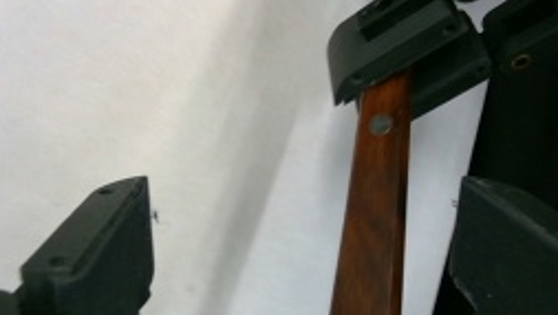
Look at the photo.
**Question:** What's the camera's distance to the point at 43,201 (mm)? Reply in plain English.
**Answer:** 167 millimeters.

**Question:** Report the depth value at the point at 109,53. (Unit: mm) Reply in plain English.
**Answer:** 182 millimeters from the camera.

**Question:** Depth order question: does the point at 274,56 come after the point at 7,239 going away from the camera?
**Answer:** Yes

**Question:** is the point at 239,265 nearer to camera compared to the point at 104,283
**Answer:** No

